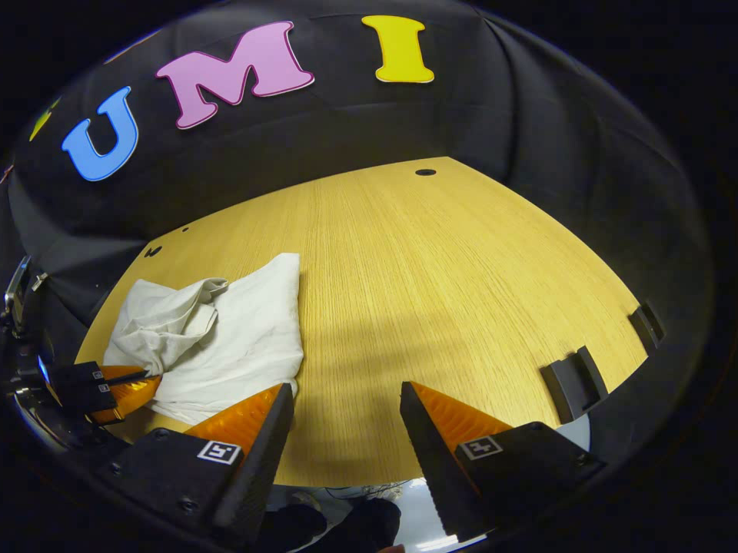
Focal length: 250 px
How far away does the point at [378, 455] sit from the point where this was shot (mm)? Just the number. 155
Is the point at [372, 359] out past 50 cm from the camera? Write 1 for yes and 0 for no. 0
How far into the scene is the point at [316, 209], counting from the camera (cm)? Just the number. 52.6
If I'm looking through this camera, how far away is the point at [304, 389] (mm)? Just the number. 216
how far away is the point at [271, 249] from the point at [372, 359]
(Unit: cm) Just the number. 31.6
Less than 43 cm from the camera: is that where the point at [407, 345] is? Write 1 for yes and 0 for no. 1
